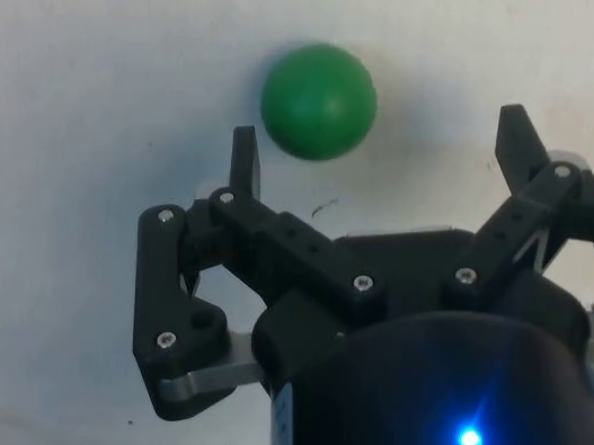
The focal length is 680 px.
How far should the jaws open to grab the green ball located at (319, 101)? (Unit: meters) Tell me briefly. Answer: About 0.043 metres across.
